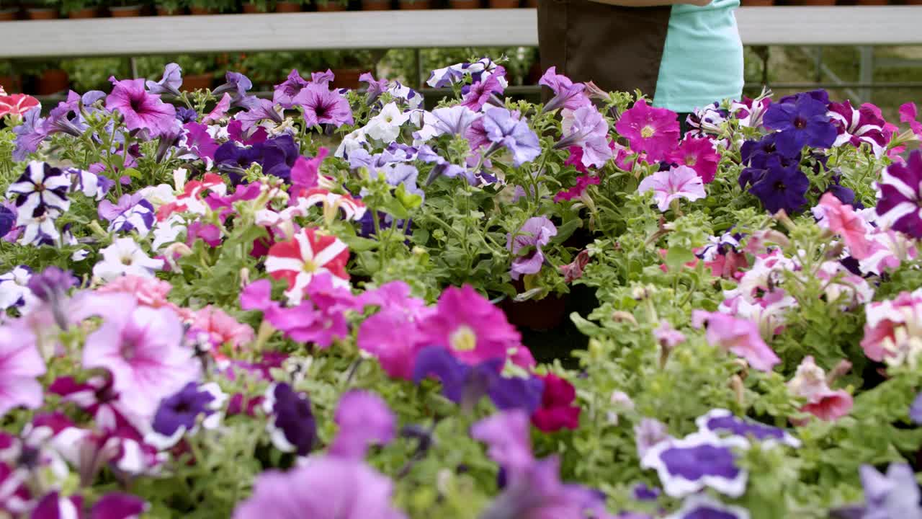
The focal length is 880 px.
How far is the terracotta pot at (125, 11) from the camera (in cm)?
391.4
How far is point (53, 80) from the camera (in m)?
4.895
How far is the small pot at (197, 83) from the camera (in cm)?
462.5
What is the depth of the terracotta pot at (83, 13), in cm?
388.9
